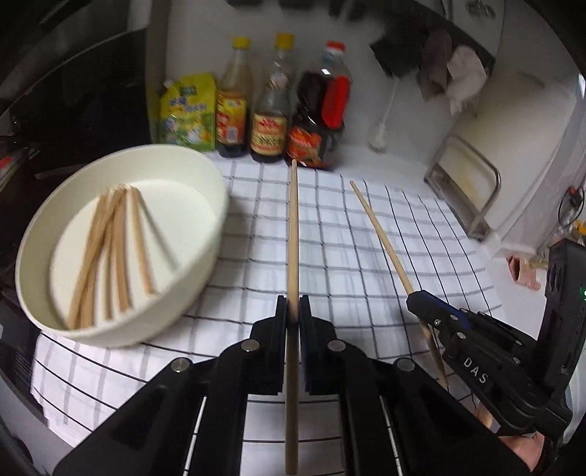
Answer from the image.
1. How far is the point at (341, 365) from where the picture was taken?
roughly 0.073 m
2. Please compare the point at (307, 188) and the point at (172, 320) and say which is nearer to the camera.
the point at (172, 320)
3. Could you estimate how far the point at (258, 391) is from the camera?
roughly 0.071 m
